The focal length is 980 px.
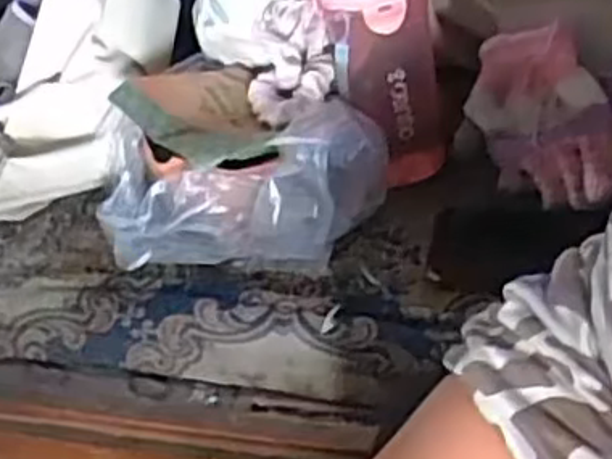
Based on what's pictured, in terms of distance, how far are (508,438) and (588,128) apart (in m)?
0.38

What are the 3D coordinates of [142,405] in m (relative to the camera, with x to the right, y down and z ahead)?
(-0.110, 0.118, 0.680)

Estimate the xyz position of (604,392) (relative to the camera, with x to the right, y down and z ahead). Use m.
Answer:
(0.110, 0.060, 0.362)

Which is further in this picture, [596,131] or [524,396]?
[596,131]

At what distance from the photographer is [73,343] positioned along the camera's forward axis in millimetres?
696

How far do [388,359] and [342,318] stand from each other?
4.0 cm

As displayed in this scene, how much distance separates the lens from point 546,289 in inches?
15.57

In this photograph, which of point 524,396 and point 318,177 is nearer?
point 524,396

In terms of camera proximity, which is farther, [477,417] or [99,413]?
[99,413]

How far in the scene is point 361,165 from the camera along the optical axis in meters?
0.66

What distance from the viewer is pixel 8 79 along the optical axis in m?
0.77

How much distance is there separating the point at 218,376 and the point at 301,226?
12.6 cm

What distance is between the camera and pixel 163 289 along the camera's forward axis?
680 mm

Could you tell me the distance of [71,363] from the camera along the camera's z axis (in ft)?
2.31

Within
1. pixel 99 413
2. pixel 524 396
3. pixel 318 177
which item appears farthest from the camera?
pixel 99 413

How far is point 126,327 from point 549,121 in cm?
33.6

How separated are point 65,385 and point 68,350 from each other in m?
0.02

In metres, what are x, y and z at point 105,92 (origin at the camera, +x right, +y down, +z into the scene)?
(-0.144, -0.099, 0.708)

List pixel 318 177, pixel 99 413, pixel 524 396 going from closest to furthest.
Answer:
pixel 524 396 → pixel 318 177 → pixel 99 413

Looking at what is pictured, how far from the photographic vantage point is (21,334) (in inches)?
27.75

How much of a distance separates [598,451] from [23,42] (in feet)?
1.79

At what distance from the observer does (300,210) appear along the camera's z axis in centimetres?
62.0

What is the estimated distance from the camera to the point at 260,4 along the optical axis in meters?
0.68
